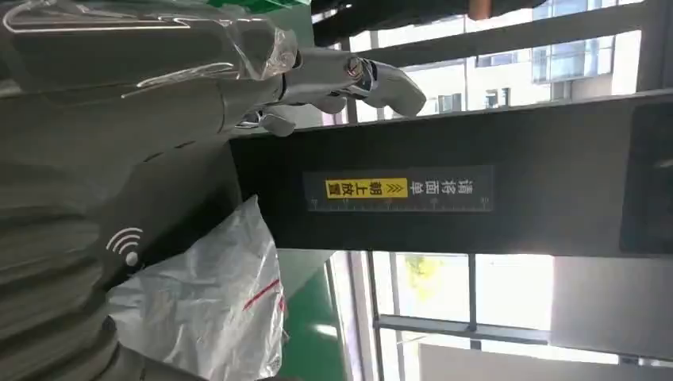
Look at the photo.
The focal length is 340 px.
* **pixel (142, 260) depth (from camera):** 27.5 centimetres
